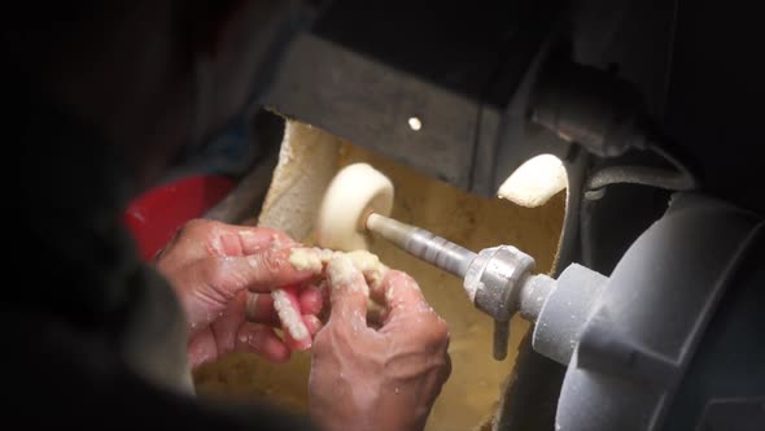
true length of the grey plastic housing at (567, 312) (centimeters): 7.3
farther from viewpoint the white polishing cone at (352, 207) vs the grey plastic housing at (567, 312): white polishing cone
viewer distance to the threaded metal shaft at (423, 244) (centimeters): 115.1
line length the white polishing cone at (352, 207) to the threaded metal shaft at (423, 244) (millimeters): 87
